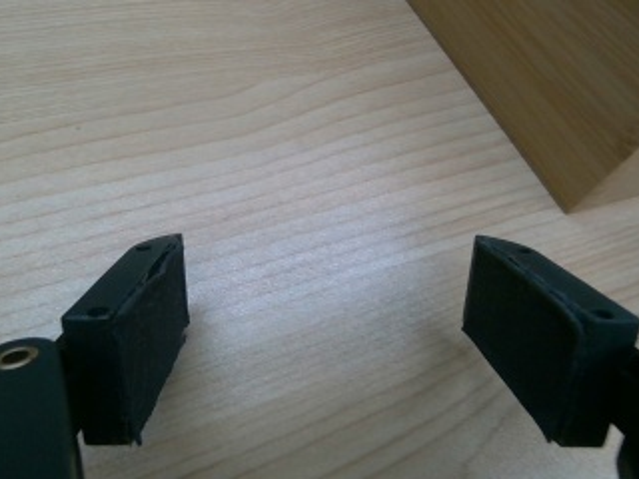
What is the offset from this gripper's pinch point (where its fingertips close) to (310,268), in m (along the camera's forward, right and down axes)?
(0.003, -0.003, 0.000)

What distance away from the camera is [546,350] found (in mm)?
73

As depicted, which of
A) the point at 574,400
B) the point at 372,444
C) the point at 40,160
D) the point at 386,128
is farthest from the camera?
the point at 386,128

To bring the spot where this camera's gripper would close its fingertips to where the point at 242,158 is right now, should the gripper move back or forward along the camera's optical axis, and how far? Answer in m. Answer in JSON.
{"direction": "forward", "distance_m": 0.018}

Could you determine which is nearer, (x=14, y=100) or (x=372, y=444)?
(x=372, y=444)

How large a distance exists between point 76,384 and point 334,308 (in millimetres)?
64

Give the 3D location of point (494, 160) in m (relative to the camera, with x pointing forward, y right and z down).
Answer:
(0.144, 0.056, -0.025)

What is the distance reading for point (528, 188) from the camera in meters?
0.140

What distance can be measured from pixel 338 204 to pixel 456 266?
0.122 ft

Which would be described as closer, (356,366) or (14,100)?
(356,366)

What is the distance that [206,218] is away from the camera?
0.394ft

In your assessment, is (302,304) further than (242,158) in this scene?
No

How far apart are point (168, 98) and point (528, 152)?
119 millimetres

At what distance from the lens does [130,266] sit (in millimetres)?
75

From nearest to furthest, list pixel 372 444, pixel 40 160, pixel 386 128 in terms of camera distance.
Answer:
pixel 372 444 < pixel 40 160 < pixel 386 128

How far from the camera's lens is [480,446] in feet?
0.328

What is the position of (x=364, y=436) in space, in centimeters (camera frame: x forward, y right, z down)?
(9.8, 1.0, 4.4)

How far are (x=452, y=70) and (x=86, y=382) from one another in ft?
0.516

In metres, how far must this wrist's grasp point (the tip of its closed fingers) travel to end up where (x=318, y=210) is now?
0.020

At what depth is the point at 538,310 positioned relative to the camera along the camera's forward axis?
0.242 feet

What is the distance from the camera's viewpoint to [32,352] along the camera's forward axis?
2.34 inches

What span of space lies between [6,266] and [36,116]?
0.176 ft

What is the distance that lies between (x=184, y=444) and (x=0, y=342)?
5.0cm

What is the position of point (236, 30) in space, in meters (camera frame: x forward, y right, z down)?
(0.163, -0.032, -0.080)

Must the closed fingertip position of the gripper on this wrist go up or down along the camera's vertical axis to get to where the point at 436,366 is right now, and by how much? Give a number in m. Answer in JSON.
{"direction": "down", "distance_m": 0.023}

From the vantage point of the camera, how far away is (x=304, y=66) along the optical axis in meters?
0.157

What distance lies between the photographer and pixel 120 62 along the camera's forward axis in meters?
0.147
